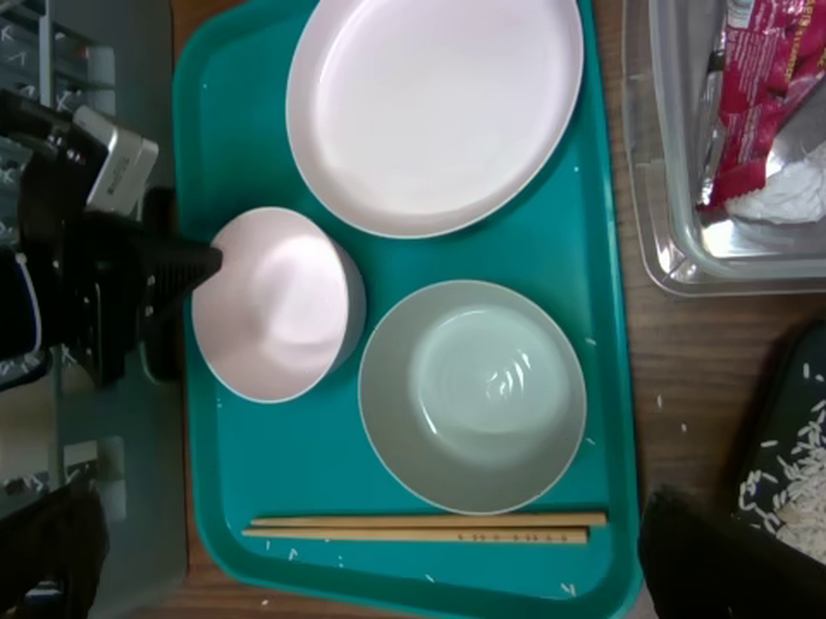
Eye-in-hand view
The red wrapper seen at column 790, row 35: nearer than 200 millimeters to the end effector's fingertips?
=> No
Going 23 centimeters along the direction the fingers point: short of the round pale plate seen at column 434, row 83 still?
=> Yes
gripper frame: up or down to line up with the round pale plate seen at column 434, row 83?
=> Up
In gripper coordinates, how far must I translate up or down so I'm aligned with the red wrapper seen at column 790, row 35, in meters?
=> Up by 0.079 meters
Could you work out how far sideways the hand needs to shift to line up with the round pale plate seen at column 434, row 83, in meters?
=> Right by 0.037 meters
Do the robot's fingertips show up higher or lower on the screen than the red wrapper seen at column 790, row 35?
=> Lower
